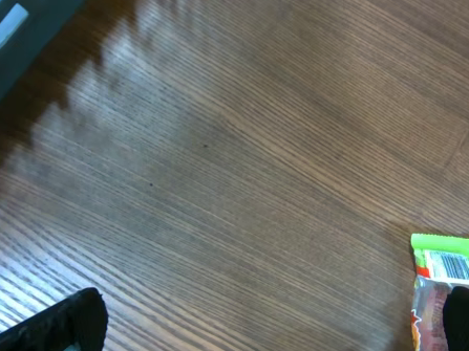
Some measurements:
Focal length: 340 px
How far forward of the tool tip is the barcode label seen at (451, 269), along the tool axis?
A. 131 millimeters
B. 253 millimeters
C. 948 millimeters
D. 490 millimeters

A

Is the barcode label seen at (451, 269) left or right of the gripper, and by how much?
A. 132 millimeters to the left
B. 132 millimeters to the right

B

